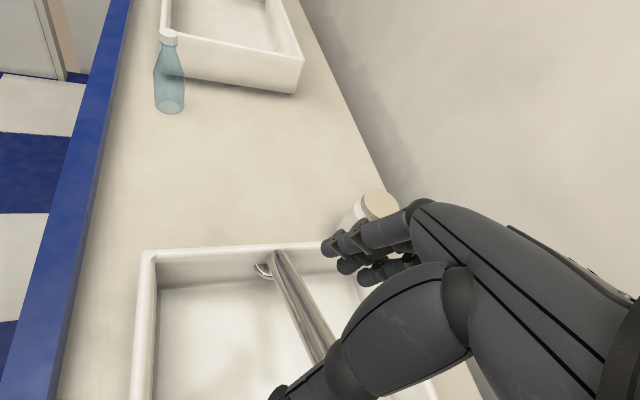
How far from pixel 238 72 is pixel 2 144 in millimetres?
1407

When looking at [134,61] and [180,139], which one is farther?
[134,61]

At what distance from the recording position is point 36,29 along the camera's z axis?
1.547 meters

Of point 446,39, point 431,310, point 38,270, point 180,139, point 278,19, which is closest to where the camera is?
point 431,310

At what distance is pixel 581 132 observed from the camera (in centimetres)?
47.3

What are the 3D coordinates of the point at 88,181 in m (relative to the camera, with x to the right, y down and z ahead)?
(-0.346, -0.028, 0.470)

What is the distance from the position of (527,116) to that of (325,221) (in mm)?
403

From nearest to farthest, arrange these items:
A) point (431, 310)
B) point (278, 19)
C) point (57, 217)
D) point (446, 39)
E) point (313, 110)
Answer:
point (431, 310)
point (57, 217)
point (446, 39)
point (313, 110)
point (278, 19)

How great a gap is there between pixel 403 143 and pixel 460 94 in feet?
0.661

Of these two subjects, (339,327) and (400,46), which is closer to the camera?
(339,327)

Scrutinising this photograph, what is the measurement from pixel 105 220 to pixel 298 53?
22.38 inches

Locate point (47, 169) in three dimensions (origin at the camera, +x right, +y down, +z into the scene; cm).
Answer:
(-122.7, -13.7, 141.6)

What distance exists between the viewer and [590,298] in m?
0.056

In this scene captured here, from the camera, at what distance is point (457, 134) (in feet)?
2.241

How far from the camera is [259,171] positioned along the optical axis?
64.0cm

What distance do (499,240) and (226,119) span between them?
27.61 inches

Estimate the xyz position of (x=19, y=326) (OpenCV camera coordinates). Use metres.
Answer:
(-0.326, 0.137, 0.341)

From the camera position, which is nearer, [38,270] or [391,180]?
[38,270]

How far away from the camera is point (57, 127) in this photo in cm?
156.1

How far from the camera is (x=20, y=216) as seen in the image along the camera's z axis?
49.37 inches

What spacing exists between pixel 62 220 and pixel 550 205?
2.386 feet

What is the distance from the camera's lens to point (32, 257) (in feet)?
3.874

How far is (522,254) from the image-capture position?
7.0 centimetres
